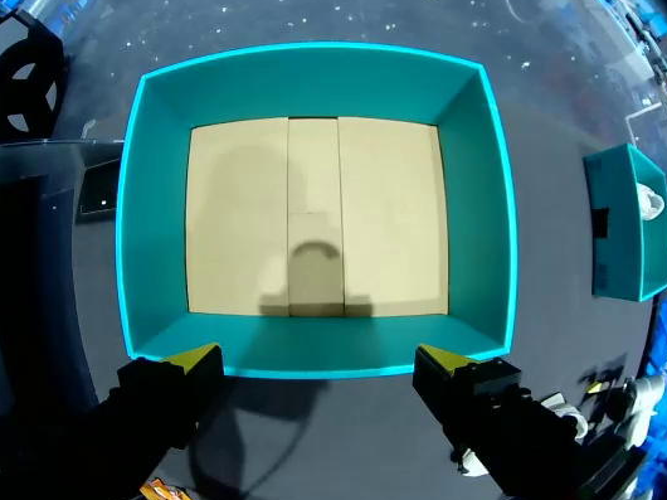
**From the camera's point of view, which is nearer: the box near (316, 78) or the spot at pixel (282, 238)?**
The closer one is the box near (316, 78).

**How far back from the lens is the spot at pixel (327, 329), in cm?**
Its depth is about 29 cm.

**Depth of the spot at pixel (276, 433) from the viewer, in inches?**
I'd say 13 in.

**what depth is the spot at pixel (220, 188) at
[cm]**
Approximately 33 cm.

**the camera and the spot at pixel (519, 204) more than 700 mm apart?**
nope

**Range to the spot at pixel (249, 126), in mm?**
It's 326 mm away.

